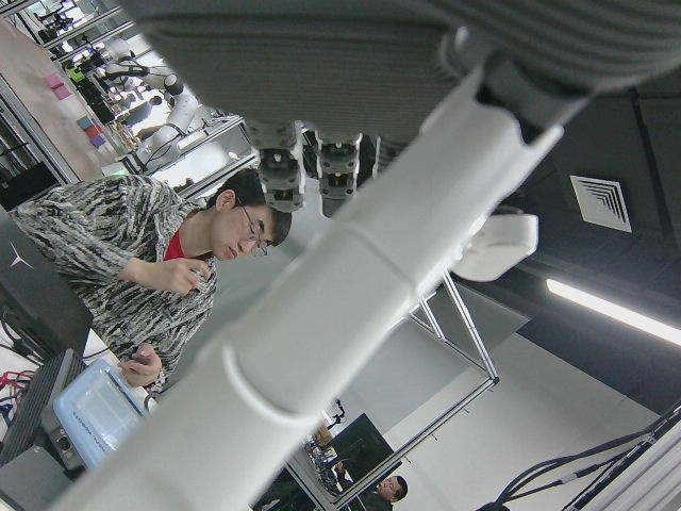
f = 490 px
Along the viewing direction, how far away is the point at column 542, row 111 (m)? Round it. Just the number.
0.07
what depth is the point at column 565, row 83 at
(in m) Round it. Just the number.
0.07
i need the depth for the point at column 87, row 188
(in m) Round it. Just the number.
1.19
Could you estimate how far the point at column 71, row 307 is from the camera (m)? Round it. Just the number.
0.98
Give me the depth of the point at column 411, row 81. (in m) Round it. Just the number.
0.09
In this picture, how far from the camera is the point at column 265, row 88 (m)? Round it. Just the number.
0.09
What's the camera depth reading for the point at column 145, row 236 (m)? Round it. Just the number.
1.25
